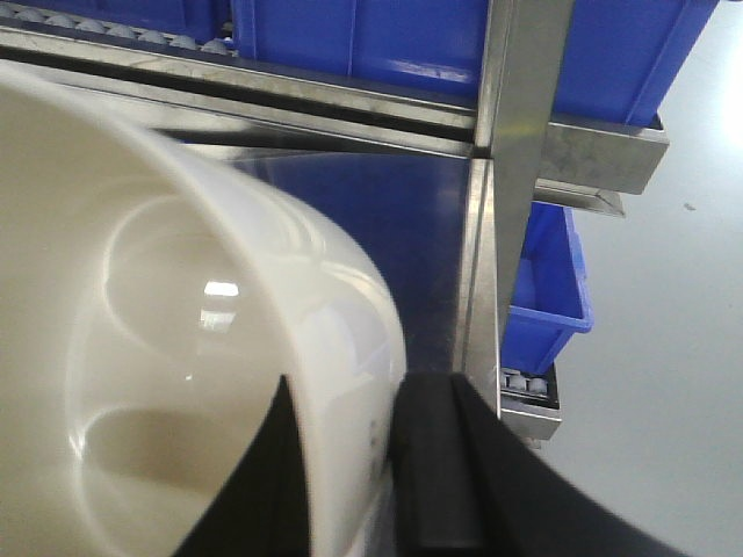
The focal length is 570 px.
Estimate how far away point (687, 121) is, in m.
1.87
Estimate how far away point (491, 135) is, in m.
0.52
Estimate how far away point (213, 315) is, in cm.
16.9
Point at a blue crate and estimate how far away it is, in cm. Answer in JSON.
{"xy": [535, 337], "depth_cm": 94.2}
